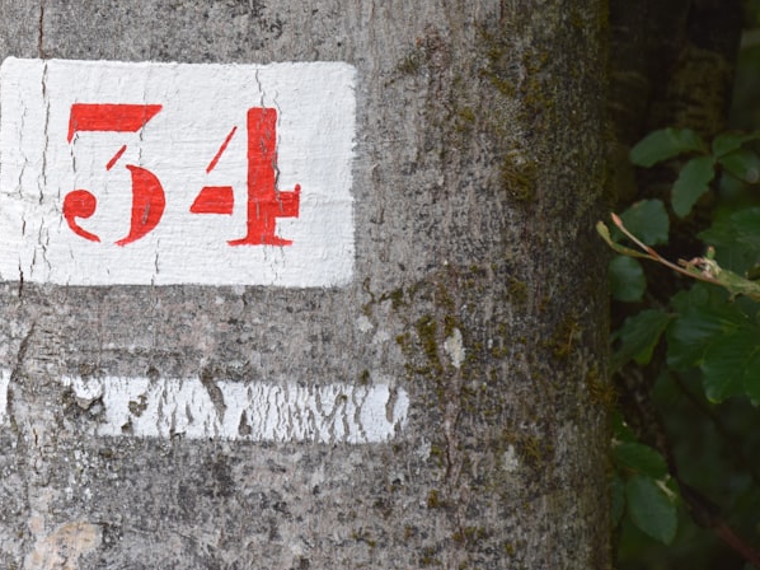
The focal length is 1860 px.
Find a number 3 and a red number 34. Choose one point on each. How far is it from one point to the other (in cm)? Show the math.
Number 3: pixel (137, 173), depth ≈ 95.5 cm
Red number 34: pixel (207, 197), depth ≈ 95.1 cm
Difference across the image ≈ 3.8 cm
Depth difference = 95.5 − 95.1 = 0.4 cm
Distance = √(difference across the image² + depth difference²) = √(3.8² + 0.4²) = 3.8 cm
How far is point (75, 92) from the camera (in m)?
0.960
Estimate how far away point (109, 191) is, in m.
0.957
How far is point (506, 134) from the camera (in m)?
0.977
